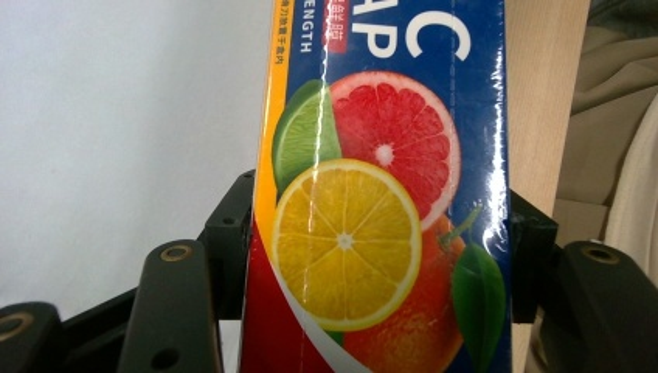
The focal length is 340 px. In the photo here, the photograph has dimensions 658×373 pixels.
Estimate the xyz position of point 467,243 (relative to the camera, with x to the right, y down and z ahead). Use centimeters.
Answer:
(2.9, 1.2, 7.0)

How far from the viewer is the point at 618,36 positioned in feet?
0.883

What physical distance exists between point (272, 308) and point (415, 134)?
0.049 m

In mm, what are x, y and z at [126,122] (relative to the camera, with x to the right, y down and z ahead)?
(-115, -37, 190)

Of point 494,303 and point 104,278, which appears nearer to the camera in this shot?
point 494,303

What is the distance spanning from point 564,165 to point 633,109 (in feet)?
0.187

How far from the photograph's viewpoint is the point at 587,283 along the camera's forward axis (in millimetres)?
60

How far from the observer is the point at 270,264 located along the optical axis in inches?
2.84

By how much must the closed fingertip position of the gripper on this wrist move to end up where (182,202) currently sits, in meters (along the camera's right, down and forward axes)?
(-0.091, 0.007, 0.073)

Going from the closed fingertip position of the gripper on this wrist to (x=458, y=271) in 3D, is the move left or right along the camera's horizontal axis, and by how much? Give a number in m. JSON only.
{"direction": "right", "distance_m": 0.017}

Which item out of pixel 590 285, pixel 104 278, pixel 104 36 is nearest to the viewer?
pixel 590 285

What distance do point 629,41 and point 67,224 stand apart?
0.398 metres

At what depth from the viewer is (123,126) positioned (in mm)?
190

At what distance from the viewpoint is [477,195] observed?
71mm

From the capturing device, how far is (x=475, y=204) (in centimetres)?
7.1

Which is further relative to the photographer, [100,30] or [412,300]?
[100,30]

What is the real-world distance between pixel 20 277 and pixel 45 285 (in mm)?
13

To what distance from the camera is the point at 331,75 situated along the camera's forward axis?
78 millimetres

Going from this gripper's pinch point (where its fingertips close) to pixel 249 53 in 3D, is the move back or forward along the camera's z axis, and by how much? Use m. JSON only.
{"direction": "forward", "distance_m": 0.089}

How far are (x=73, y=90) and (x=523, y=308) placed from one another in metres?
0.237

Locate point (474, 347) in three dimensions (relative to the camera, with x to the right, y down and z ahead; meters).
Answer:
(0.029, 0.032, 0.067)

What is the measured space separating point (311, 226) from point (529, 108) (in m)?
0.210

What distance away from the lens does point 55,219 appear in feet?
0.590

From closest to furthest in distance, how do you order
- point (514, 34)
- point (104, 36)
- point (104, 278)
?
point (104, 278)
point (104, 36)
point (514, 34)

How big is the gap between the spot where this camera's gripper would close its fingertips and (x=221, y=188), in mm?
103

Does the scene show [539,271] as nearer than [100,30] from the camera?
Yes

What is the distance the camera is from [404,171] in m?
0.073
